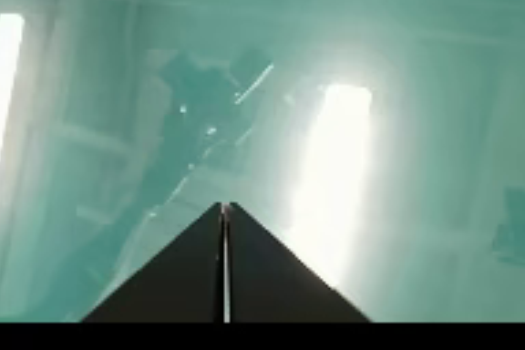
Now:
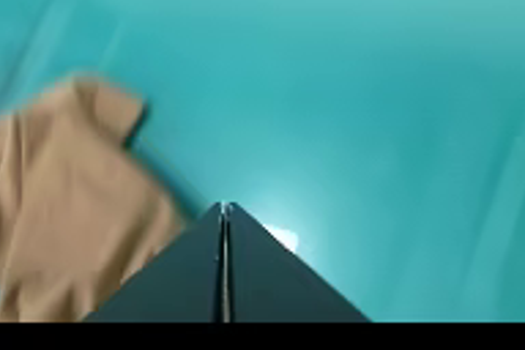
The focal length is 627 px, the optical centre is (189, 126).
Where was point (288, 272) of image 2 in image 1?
on the gripper
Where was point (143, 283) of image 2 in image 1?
on the gripper
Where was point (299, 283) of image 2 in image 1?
on the gripper
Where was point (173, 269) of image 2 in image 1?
on the gripper
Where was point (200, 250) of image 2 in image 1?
on the gripper
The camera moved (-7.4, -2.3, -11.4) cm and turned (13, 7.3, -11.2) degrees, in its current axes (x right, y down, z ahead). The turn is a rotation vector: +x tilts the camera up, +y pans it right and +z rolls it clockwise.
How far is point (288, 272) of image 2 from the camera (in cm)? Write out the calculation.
Same point in image 1: it moves with the camera, so can't triangulate
Depth by eye ≈ 12.4 cm
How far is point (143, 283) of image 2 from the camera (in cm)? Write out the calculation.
Same point in image 1: it moves with the camera, so can't triangulate
Depth by eye ≈ 11.9 cm
